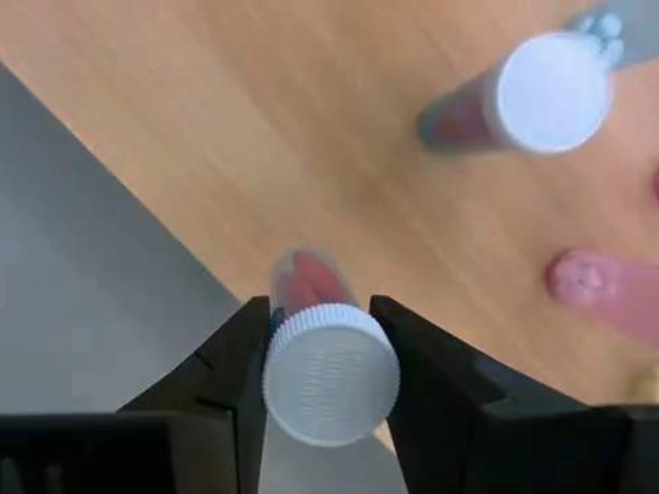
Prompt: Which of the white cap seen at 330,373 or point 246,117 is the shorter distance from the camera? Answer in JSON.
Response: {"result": "white cap seen at 330,373"}

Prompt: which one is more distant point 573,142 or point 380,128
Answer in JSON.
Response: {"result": "point 380,128"}

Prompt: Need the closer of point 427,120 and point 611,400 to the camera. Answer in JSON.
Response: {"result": "point 427,120"}

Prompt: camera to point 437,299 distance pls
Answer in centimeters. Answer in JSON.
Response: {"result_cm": 17.3}

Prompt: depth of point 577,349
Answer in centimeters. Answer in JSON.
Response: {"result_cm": 18.2}

